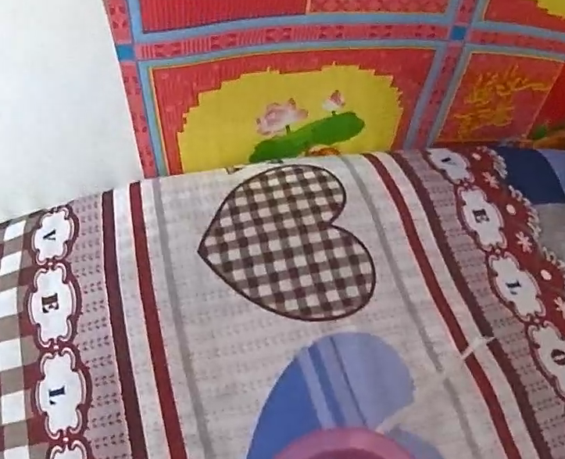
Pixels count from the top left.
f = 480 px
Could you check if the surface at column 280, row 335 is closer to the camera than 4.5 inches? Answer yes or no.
no
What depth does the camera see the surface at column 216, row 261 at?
about 7.9 inches
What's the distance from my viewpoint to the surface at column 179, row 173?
about 9.6 inches
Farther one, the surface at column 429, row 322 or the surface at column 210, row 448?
the surface at column 429, row 322
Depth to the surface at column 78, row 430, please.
about 6.1 inches
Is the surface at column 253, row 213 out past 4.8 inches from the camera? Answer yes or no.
yes
